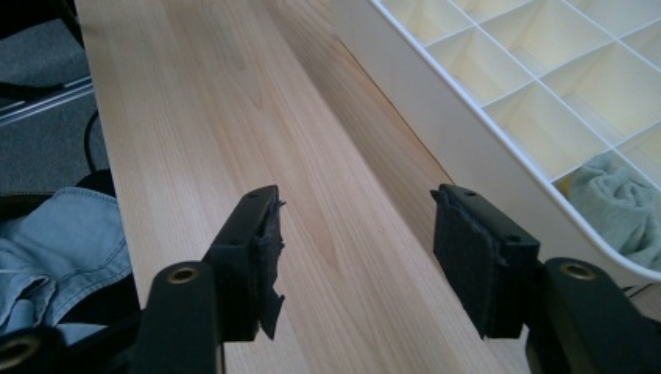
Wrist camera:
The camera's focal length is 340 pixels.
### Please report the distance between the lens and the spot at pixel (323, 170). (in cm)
Estimated at 25 centimeters.

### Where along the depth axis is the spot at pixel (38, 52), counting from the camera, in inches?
I'd estimate 52 inches.

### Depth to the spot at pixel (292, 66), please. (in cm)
Somewhere near 29 centimeters.

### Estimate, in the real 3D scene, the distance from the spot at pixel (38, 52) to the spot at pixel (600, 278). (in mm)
It comes to 1819 millimeters.

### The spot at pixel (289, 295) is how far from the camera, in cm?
Roughly 21 centimeters.

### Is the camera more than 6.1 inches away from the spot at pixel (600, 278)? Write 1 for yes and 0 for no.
0

